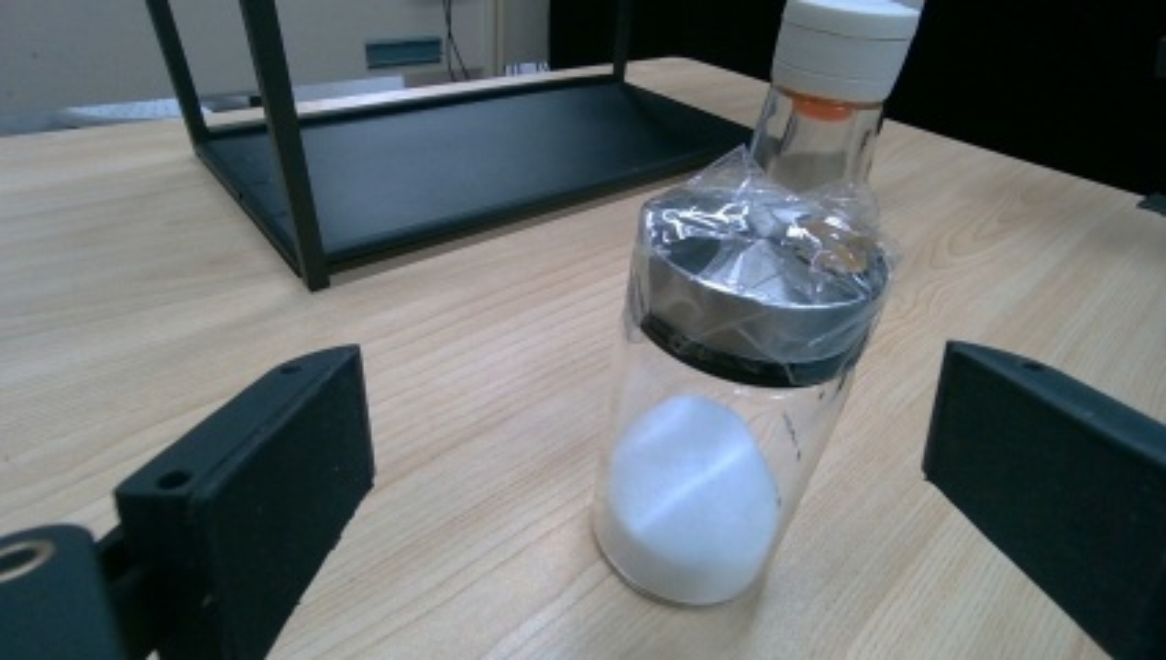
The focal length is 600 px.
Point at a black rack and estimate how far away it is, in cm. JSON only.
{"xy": [367, 182], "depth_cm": 38.4}
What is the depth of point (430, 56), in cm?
174.2
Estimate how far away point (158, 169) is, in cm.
40.4
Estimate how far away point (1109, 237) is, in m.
0.464
